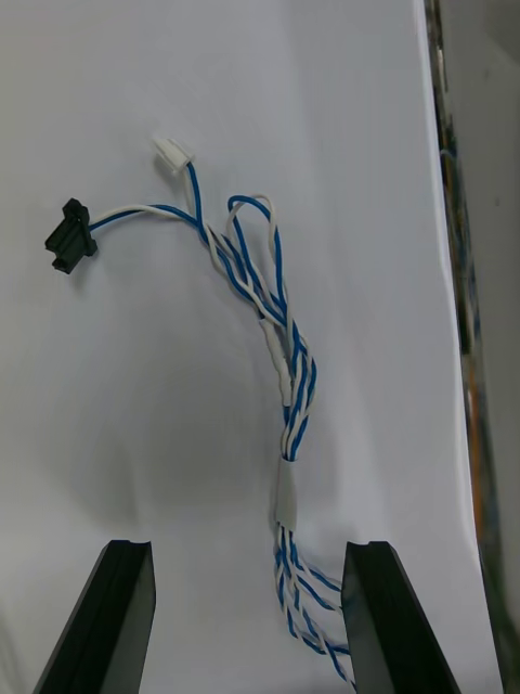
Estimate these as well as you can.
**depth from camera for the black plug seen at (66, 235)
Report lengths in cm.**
About 8.6 cm.

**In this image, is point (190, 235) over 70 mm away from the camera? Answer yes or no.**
Yes.

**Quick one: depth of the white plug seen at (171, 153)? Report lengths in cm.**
About 9.0 cm.

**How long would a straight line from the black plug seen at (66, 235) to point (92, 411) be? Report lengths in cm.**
About 4.3 cm.

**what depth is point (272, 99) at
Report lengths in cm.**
About 8.8 cm.

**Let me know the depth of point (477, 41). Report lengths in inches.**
About 3.1 in.

